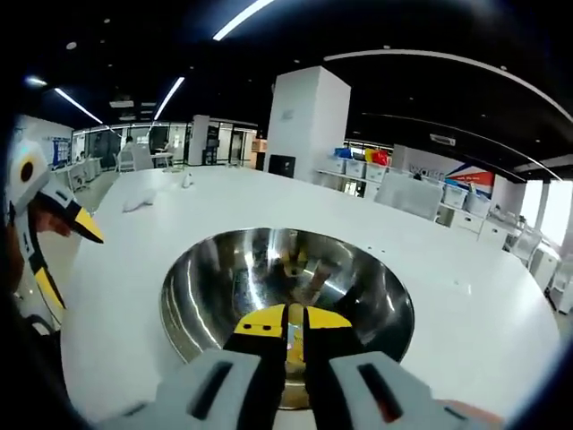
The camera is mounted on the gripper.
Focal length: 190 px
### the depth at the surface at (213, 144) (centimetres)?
562.0

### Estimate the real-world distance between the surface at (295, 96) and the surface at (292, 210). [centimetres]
300.1

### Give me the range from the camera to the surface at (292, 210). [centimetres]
61.5

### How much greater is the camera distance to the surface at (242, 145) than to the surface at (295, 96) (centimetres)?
263.3

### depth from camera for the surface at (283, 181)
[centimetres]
118.2

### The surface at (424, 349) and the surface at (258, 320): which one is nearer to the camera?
surface at (258, 320)

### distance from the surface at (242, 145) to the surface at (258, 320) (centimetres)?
603.0

